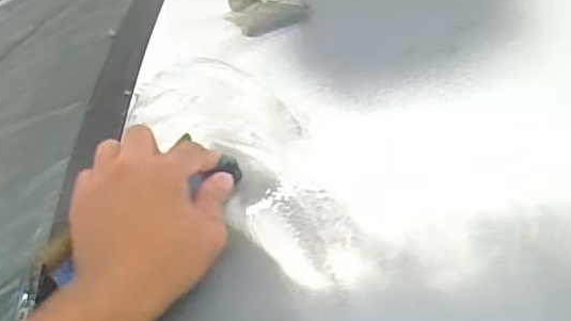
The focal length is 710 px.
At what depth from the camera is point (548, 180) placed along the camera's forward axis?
45.3 centimetres

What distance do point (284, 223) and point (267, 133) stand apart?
0.10 metres

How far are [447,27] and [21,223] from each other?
391 mm

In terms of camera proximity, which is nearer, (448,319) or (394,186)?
(448,319)

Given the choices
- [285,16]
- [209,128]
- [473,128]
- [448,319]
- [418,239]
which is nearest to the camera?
[448,319]

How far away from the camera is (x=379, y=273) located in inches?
16.88

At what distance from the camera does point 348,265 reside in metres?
0.44

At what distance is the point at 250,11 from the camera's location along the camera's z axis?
2.141 ft

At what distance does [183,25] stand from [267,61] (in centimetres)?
15.0

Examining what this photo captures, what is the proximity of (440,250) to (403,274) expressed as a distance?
2.7 centimetres

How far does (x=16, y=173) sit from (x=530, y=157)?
1.440ft

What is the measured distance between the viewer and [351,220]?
1.523 ft

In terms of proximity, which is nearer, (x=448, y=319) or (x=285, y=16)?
(x=448, y=319)

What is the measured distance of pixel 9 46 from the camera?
137.2cm

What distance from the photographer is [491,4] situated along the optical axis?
61.0cm

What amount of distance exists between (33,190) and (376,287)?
33.9 cm

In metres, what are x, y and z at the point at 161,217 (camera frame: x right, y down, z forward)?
(-0.074, 0.034, 0.418)

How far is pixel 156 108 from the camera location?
0.63m

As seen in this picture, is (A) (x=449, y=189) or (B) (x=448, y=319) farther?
(A) (x=449, y=189)

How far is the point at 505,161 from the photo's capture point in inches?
18.59

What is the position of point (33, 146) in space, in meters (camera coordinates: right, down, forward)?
(-0.243, -0.014, 0.673)

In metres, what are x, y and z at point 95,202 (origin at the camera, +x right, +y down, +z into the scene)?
(-0.119, 0.026, 0.439)

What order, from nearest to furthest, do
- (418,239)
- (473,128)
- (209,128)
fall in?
1. (418,239)
2. (473,128)
3. (209,128)
